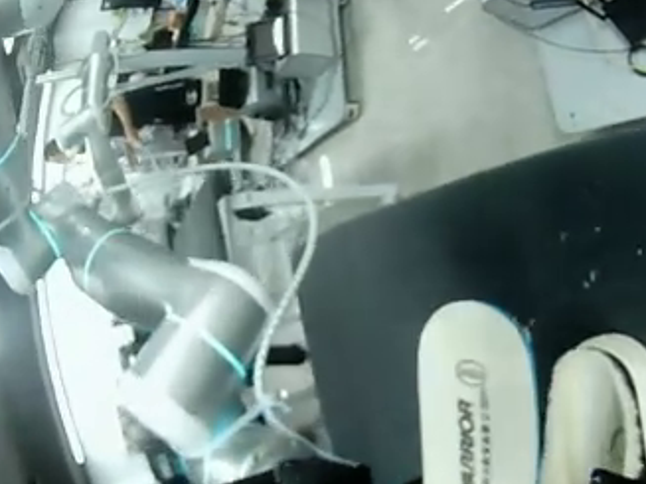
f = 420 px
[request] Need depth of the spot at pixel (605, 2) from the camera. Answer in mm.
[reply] The depth of the spot at pixel (605, 2) is 696 millimeters.
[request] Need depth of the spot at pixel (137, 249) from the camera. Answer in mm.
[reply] The depth of the spot at pixel (137, 249) is 452 millimeters.
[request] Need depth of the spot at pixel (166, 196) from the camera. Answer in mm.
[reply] The depth of the spot at pixel (166, 196) is 4758 millimeters.
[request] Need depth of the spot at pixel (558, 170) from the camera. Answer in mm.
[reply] The depth of the spot at pixel (558, 170) is 284 millimeters.
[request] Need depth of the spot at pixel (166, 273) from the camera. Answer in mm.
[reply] The depth of the spot at pixel (166, 273) is 418 millimeters.
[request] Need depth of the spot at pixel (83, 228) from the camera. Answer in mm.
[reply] The depth of the spot at pixel (83, 228) is 500 millimeters.
